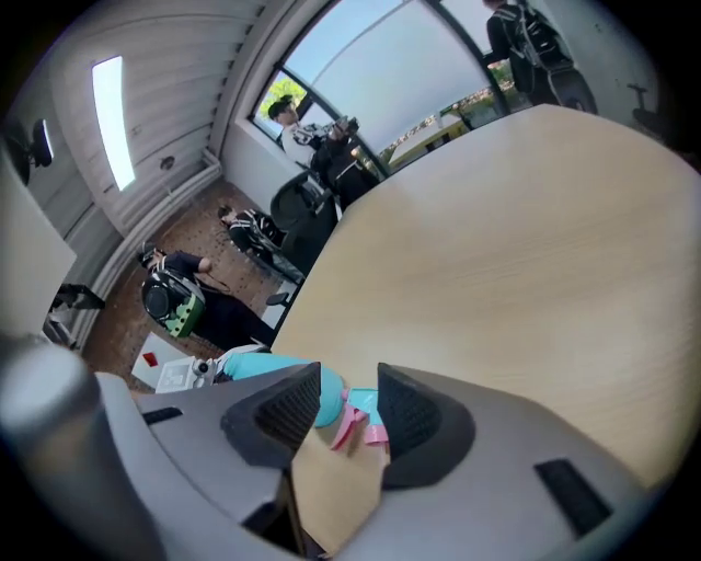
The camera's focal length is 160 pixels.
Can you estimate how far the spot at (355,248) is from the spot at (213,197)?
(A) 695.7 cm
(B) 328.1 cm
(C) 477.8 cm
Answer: (B)
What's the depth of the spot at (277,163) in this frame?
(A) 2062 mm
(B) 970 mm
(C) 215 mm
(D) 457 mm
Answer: (A)
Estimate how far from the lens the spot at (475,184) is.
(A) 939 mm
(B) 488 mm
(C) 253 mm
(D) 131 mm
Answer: (C)
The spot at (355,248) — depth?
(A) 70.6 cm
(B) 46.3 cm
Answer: (B)
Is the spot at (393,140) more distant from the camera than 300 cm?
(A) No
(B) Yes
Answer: (A)
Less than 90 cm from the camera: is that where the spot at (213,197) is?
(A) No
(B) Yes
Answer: (A)
